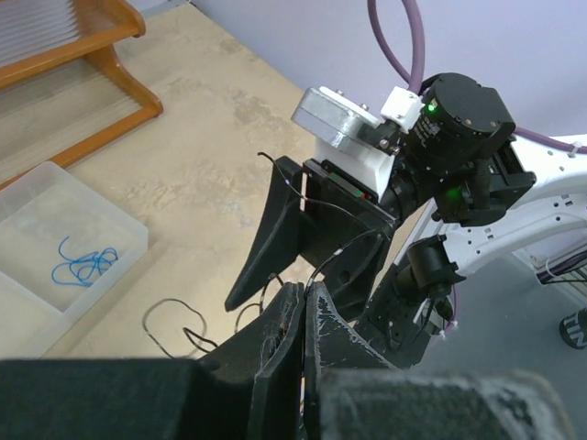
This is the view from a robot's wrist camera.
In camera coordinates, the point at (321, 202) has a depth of 27.9 cm.
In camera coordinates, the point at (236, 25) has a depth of 91.6 cm.
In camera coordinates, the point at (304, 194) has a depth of 28.9 cm.
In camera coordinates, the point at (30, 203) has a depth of 58.2 cm.
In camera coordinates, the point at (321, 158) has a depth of 27.8 cm.
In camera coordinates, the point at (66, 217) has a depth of 58.8 cm.
